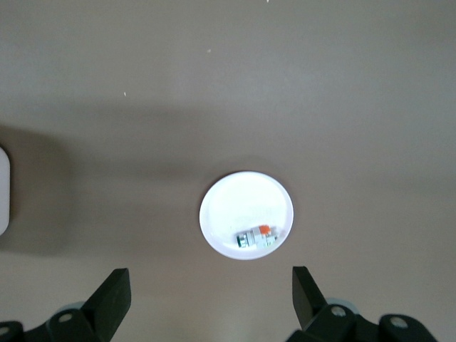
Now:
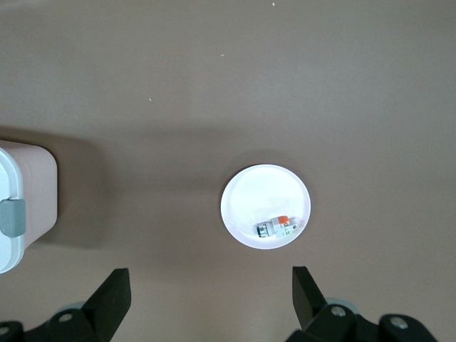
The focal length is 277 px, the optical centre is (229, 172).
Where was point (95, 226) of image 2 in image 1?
[55, 232]
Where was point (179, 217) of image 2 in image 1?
[153, 224]
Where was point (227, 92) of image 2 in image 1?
[212, 92]
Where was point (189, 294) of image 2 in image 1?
[160, 305]
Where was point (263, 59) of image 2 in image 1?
[253, 59]
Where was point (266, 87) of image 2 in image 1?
[254, 90]
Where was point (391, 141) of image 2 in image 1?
[376, 153]
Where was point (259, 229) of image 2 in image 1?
[239, 238]
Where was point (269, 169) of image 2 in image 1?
[252, 176]
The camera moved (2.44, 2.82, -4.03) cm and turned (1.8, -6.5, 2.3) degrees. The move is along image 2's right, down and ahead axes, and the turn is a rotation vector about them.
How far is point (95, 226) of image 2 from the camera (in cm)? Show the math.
In image 1: (55, 232)
Lens distortion: small
Corrected for the turn = (55, 232) rotated by (-1.8, 6.5, -2.3) degrees = (97, 243)
Parallax in y = 243 - 226 = 17 px
Pixels from centre = 243 - 172 = 71 px
Depth = (focal length * move down - pixels from centre * move ahead) / parallax = (277 * 2.82 - 71 * (-4.03)) / 17 = (781.14 - (-286.13)) / 17 = 1067.27 / 17 = 62.8 cm
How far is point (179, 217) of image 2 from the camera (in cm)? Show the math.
In image 1: (153, 224)
Lens distortion: small
Corrected for the turn = (153, 224) rotated by (-1.8, 6.5, -2.3) degrees = (188, 234)
Parallax in y = 234 - 217 = 17 px
Pixels from centre = 234 - 172 = 62 px
Depth = (focal length * move down - pixels from centre * move ahead) / parallax = (277 * 2.82 - 62 * (-4.03)) / 17 = (781.14 - (-249.86)) / 17 = 1031 / 17 = 60.6 cm
